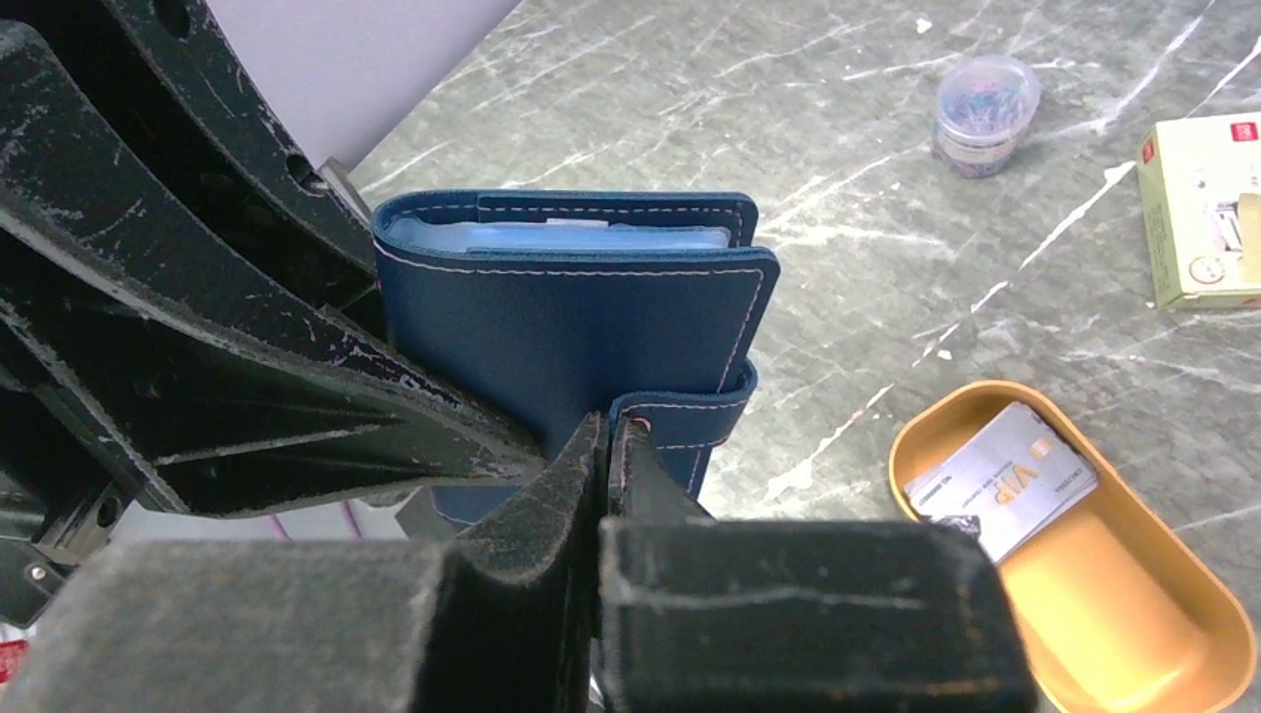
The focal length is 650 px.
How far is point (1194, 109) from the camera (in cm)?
41.5
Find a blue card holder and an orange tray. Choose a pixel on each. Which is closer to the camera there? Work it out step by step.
Blue card holder: pixel (571, 333), depth ≈ 12.6 cm
Orange tray: pixel (1136, 627), depth ≈ 35.5 cm
Depths: 12.6 < 35.5
Closer to the camera: blue card holder
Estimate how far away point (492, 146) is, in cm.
59.2
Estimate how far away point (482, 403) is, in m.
0.14
